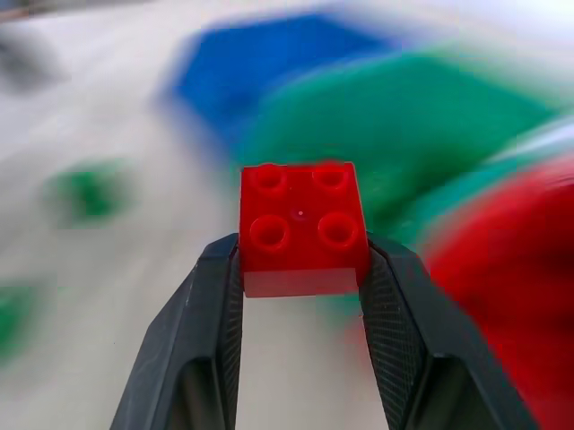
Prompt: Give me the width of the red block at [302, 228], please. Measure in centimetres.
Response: 3.1 cm

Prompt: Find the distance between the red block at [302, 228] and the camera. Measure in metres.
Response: 0.088 m

